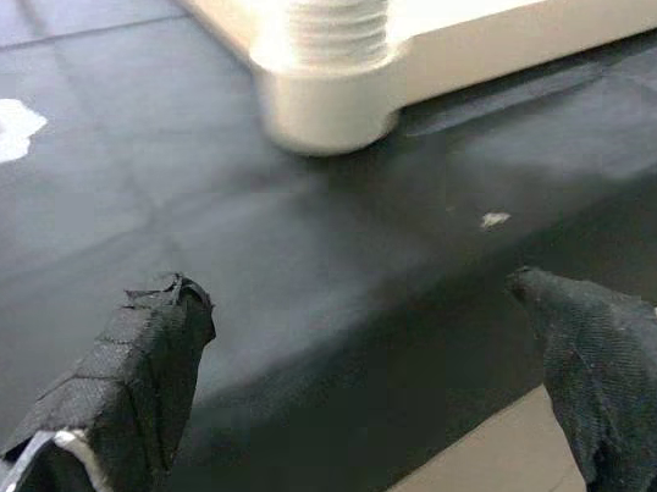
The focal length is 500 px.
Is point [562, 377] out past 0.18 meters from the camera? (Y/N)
N

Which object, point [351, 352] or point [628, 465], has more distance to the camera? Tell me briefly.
Probably point [351, 352].

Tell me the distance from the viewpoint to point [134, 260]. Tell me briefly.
About 0.169 meters from the camera.

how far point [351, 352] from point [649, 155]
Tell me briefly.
Approximately 0.164 meters.

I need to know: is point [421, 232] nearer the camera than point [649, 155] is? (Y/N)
Y

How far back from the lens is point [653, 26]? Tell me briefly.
Estimated at 0.288 meters.

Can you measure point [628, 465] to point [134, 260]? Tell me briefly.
About 0.150 meters.

